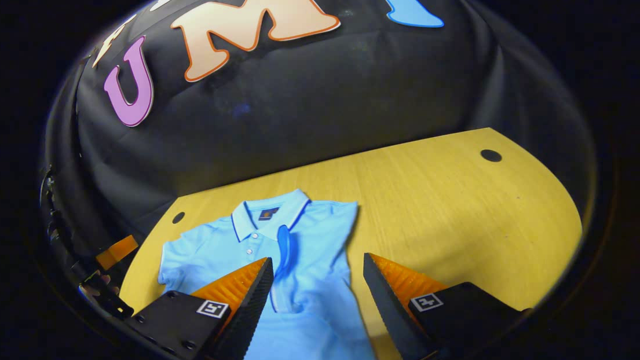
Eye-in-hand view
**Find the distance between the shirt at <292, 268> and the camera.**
21.5 centimeters

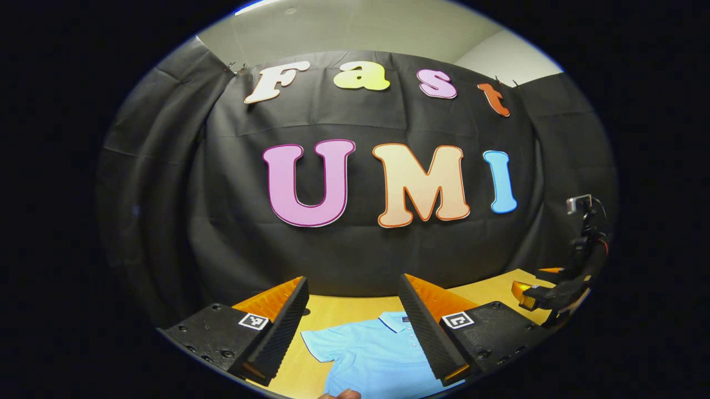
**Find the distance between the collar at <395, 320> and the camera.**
38.9 centimeters

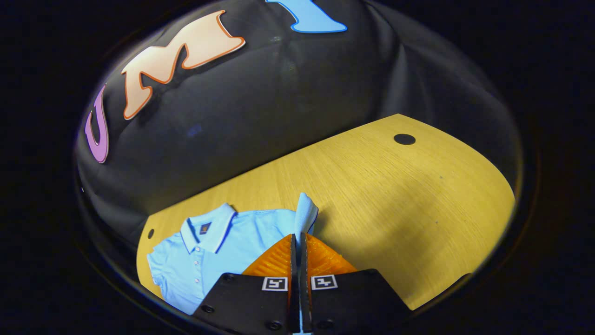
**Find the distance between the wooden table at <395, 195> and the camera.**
18.0 centimeters

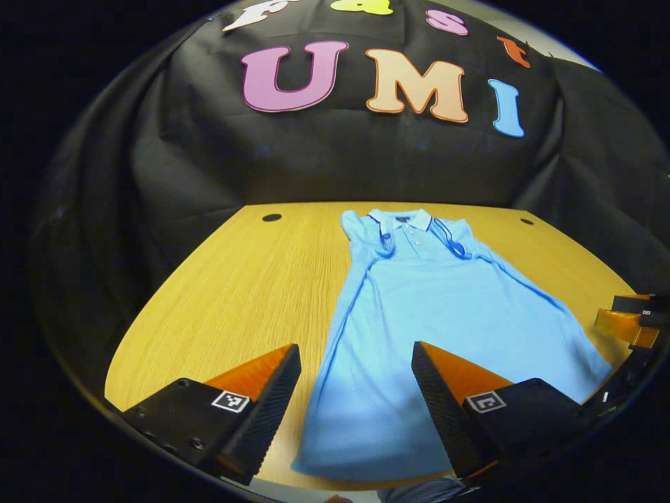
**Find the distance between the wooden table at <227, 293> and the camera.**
30.0 centimeters

